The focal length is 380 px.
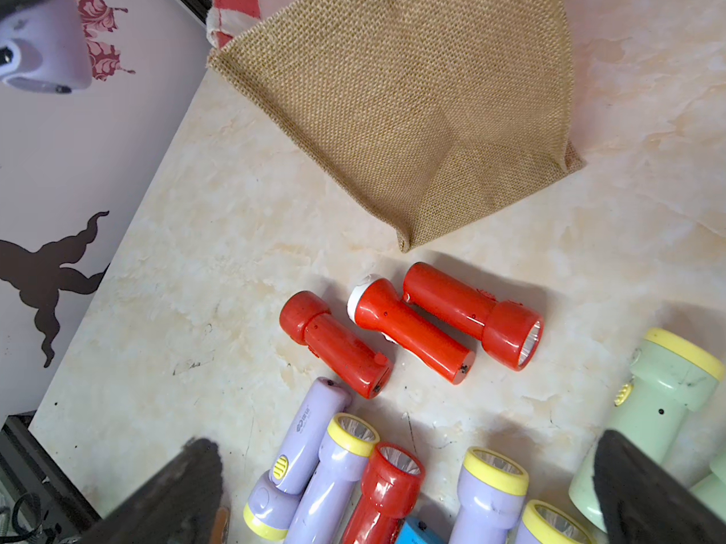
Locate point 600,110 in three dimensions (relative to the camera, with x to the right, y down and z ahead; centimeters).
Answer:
(22.6, -14.3, 32.9)

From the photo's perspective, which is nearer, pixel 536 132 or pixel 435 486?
pixel 536 132

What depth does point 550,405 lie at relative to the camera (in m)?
0.292

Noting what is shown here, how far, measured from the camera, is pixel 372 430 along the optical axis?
0.357m

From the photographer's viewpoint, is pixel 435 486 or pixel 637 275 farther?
pixel 435 486

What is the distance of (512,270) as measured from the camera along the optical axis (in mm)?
334

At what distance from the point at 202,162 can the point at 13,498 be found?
0.500 meters

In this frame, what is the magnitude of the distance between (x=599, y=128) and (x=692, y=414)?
0.756ft

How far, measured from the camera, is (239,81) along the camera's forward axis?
213 millimetres

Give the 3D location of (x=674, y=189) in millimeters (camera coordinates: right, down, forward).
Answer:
(256, -63, 282)

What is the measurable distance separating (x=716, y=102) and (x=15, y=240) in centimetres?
90.2

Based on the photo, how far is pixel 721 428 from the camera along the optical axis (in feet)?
0.773

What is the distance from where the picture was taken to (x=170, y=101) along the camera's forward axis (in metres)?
0.754

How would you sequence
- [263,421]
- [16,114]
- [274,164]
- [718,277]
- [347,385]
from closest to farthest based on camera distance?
[718,277]
[347,385]
[263,421]
[274,164]
[16,114]

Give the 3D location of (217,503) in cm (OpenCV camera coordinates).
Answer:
(-3.4, 5.2, 10.2)

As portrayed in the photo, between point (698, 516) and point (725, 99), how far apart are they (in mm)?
368

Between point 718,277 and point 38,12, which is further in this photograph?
point 718,277

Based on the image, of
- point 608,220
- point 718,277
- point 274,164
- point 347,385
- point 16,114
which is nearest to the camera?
point 718,277

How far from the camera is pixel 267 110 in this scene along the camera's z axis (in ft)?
0.755

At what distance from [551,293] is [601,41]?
0.250m

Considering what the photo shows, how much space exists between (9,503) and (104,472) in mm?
179

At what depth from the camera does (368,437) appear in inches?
13.48

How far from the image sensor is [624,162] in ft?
1.007
